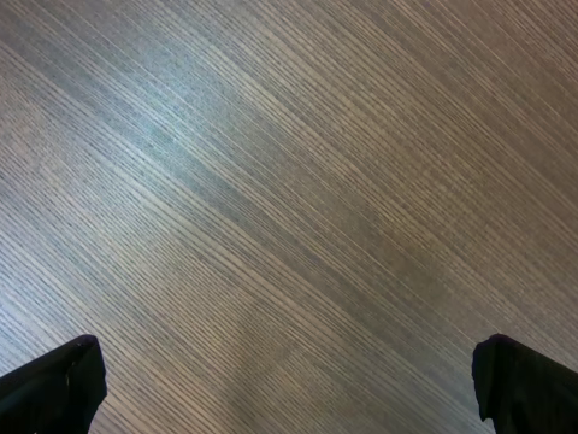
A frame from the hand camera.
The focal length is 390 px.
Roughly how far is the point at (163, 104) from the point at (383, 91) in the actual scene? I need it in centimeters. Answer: Roughly 12.5 cm.
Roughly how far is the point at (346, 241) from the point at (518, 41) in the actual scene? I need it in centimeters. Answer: Roughly 15.8 cm.
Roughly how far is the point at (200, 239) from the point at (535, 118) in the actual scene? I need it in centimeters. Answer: Roughly 21.0 cm.
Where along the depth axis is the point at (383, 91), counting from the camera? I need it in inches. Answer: Roughly 8.9 in.
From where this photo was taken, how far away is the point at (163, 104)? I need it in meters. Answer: Roughly 0.219 m.
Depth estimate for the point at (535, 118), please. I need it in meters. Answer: Roughly 0.230 m.
